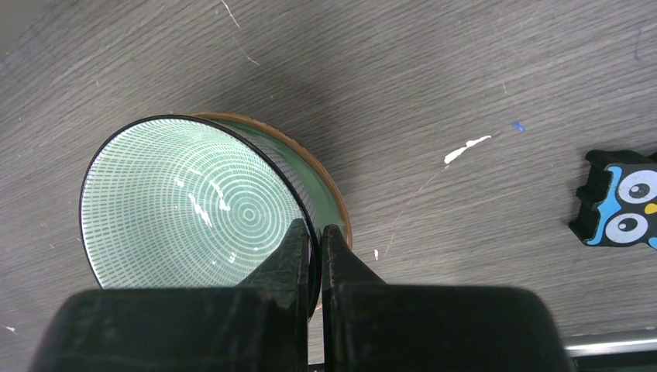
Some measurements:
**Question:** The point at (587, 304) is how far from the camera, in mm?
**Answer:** 210

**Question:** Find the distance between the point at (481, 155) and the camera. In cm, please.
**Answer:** 18.5

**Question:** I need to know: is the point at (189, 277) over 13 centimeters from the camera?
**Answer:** Yes.

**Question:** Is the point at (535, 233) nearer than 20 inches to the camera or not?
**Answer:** Yes.

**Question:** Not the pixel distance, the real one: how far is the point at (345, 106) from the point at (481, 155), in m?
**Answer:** 0.080

